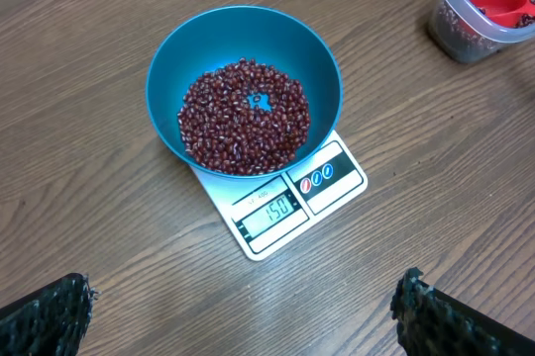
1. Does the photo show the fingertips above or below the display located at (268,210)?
Below.
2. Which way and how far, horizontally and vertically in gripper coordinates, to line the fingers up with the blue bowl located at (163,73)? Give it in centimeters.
7.6 cm left, 3.0 cm up.
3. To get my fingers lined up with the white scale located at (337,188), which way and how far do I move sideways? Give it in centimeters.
9.6 cm right.
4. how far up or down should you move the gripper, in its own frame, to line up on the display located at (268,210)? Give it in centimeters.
10.2 cm down.
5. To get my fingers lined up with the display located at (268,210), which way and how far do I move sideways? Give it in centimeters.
2.3 cm right.
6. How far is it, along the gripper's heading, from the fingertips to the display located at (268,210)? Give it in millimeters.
Roughly 212 mm.
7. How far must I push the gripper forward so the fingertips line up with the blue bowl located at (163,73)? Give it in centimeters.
Roughly 23.6 cm.
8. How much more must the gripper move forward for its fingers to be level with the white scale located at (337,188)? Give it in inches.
Roughly 9.1 in.
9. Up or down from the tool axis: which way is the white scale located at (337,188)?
Down.
